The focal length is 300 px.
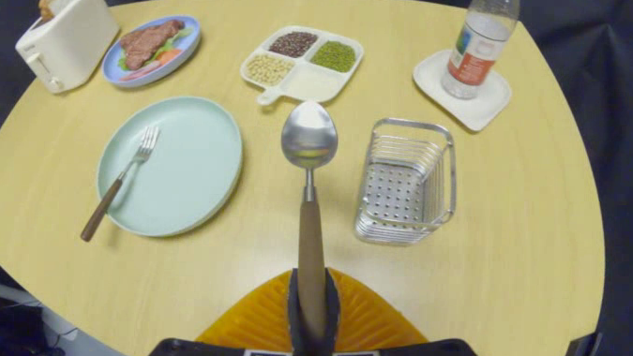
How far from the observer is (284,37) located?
1.496 ft

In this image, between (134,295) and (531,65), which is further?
(531,65)

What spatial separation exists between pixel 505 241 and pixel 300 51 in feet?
1.397

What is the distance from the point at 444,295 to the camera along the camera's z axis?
0.273m

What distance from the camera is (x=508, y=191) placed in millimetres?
322

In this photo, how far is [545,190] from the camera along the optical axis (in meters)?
0.316

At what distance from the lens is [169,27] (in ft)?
1.490

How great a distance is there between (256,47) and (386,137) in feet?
1.061

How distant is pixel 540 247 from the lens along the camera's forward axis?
28.2 centimetres

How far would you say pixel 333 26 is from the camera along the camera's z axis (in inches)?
19.17

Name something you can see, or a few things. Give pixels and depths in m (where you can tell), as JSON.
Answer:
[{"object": "white coaster", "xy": [478, 110], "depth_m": 0.374}, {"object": "fork", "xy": [119, 181], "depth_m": 0.319}, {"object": "wire cutlery holder", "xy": [408, 181]}, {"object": "spoon", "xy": [308, 160]}, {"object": "water bottle", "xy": [484, 35]}, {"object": "pale green plate", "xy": [184, 172], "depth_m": 0.350}]

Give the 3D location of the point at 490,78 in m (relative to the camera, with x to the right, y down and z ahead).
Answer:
(0.279, -0.173, 0.396)

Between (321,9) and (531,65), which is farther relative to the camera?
(321,9)

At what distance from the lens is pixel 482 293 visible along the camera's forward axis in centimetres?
26.8

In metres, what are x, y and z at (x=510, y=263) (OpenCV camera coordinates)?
(0.218, 0.122, 0.280)

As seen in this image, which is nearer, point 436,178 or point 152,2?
point 436,178

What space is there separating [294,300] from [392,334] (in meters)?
0.042

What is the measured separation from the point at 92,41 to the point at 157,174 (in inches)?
15.60
